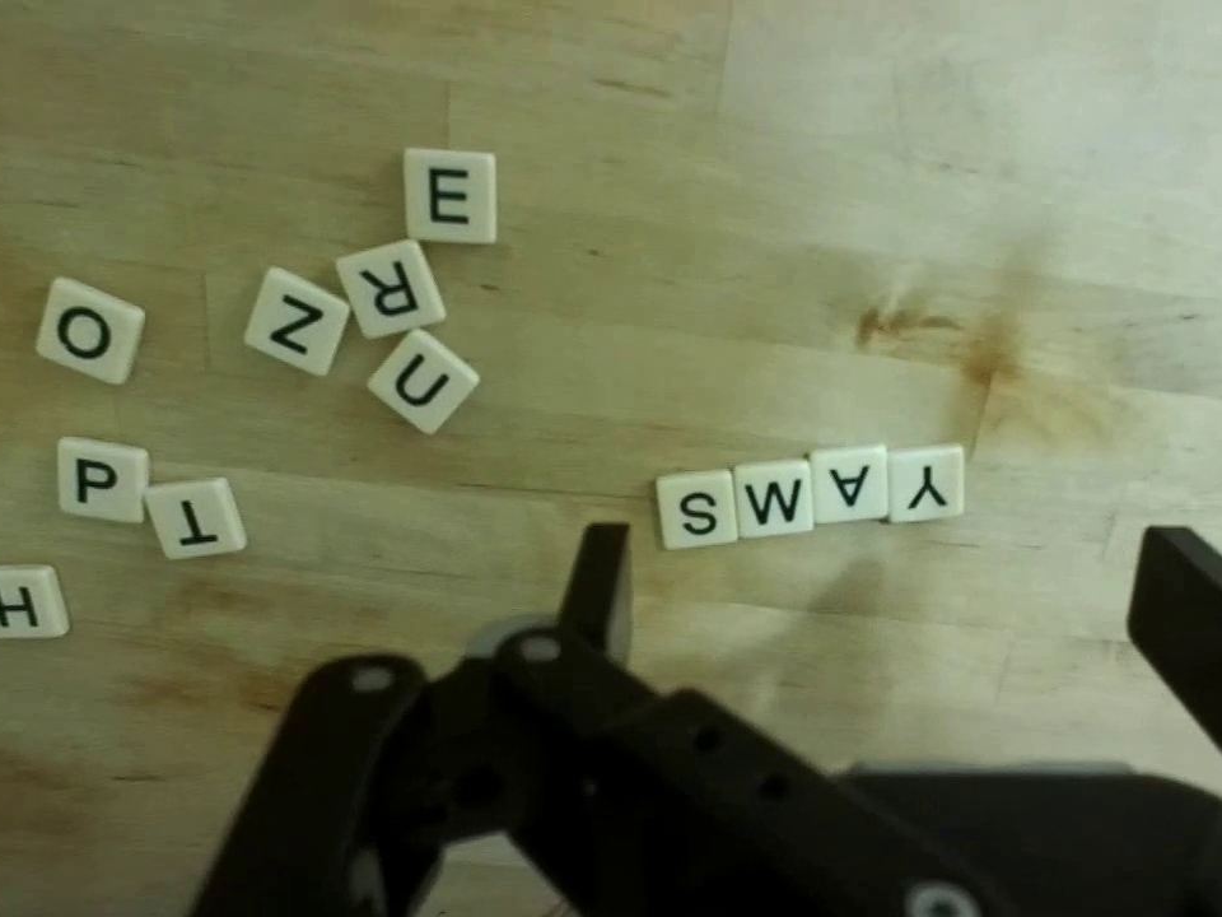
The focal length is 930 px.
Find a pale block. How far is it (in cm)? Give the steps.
Position in the image: (698, 492)
Opposite edges: (659, 513), (734, 505)
Apparent span = sqrt((734 - 659)^2 + (513 - 505)^2) = 75 px
Real span: about 1.8 cm
Distance = focal length * real span / apparent span = 930 * 1.8 / 75 = 22.3 cm
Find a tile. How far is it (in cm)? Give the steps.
Position in the image: (386, 275)
Opposite edges: (377, 247), (404, 330)
Apparent span = sqrt((404 - 377)^2 + (330 - 247)^2) = 87 px
Real span: about 1.8 cm
Distance = focal length * real span / apparent span = 930 * 1.8 / 87 = 19.2 cm
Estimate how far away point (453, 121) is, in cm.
19.6
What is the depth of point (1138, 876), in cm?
8.2
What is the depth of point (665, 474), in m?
0.228
